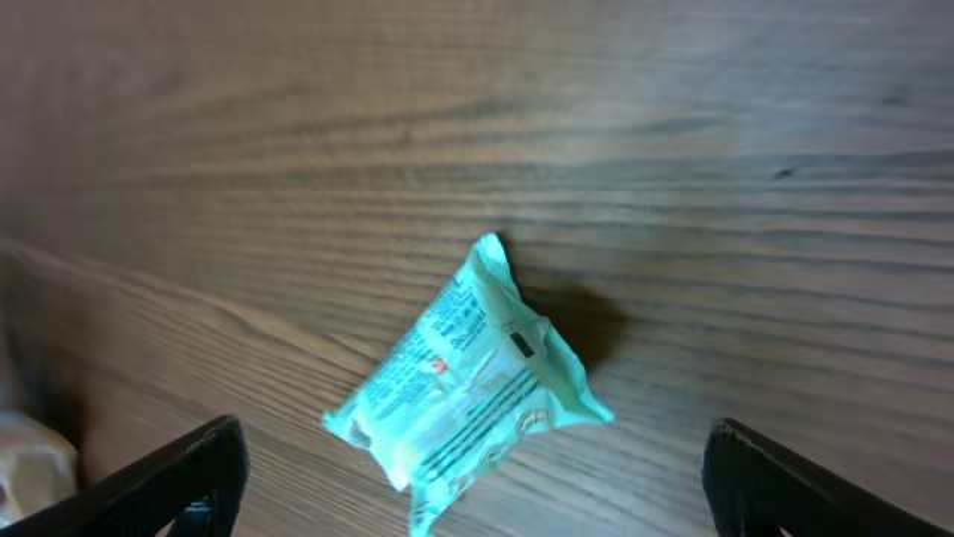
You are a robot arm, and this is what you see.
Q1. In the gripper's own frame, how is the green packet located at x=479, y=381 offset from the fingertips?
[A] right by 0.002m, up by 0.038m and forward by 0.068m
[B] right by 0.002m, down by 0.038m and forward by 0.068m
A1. [B] right by 0.002m, down by 0.038m and forward by 0.068m

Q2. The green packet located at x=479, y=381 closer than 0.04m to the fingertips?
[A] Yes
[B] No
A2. [B] No

